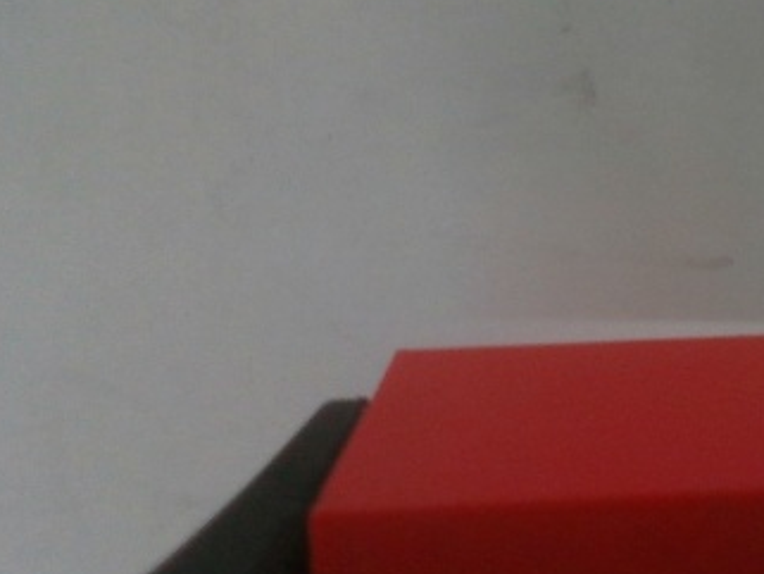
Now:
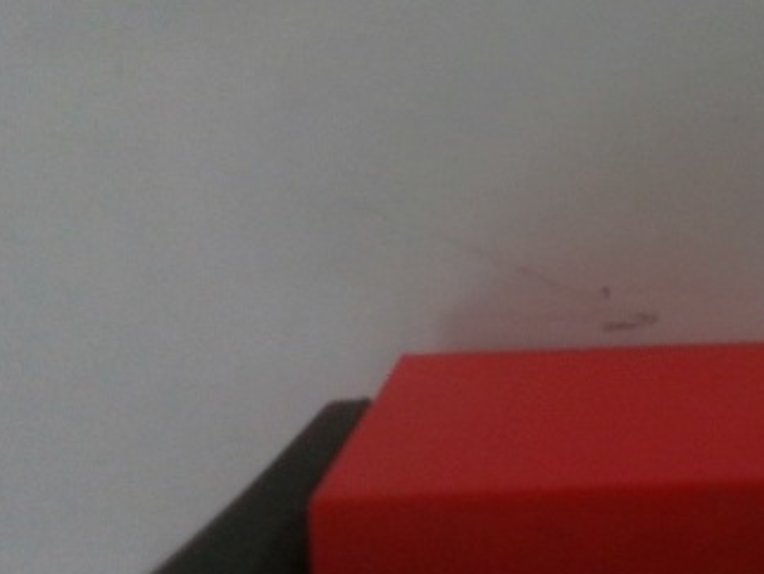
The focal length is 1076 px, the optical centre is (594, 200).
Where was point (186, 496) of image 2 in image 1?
[359, 62]
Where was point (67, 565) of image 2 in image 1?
[260, 114]
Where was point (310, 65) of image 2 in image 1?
out of view
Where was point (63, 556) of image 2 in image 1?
[256, 106]
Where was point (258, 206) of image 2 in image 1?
out of view
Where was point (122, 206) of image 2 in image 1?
out of view
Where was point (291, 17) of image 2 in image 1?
out of view
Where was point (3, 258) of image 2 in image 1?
out of view
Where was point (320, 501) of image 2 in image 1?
on the gripper
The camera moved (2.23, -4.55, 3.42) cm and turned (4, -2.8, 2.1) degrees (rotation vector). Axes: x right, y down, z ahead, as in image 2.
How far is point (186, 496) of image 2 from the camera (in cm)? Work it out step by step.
Same point in image 1: (359, 62)
Lens distortion: small
Corrected for the turn = (359, 62) rotated by (-4, 2.8, -2.1) degrees = (411, 146)
Shift in y = 146 - 496 = -350 px
Pixels from centre = 146 - 200 = -54 px
Depth = (focal length * move down - pixels from centre * move ahead) / shift = (1076 * (-4.55) - (-54) * 3.42) / (-350) = (-4895.8 - (-184.68)) / (-350) = -4711.12 / (-350) = 13.5 cm
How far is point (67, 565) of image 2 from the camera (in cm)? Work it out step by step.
Same point in image 1: (260, 114)
Lens distortion: small
Corrected for the turn = (260, 114) rotated by (-4, 2.8, -2.1) degrees = (316, 201)
Shift in y = 201 - 565 = -364 px
Pixels from centre = 201 - 200 = 1 px
Depth = (focal length * move down - pixels from centre * move ahead) / shift = (1076 * (-4.55) - 1 * 3.42) / (-364) = (-4895.8 - 3.42) / (-364) = -4899.22 / (-364) = 13.5 cm
